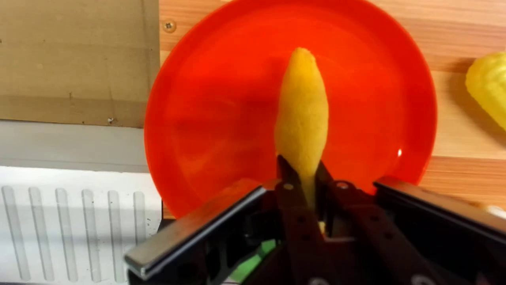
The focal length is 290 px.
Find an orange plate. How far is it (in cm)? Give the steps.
Position in the image: (213, 103)
Edge pixels: (146, 116), (431, 80)
Size in the image = √((431 - 146)² + (116 - 80)²) = 287 px
Physical size ≈ 17.8 cm
Distance = focal length × physical size / size in the image = 290 × 17.8 / 287 = 18.0 cm
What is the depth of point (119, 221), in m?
0.23
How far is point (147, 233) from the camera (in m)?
0.24
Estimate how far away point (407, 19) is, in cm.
18.7
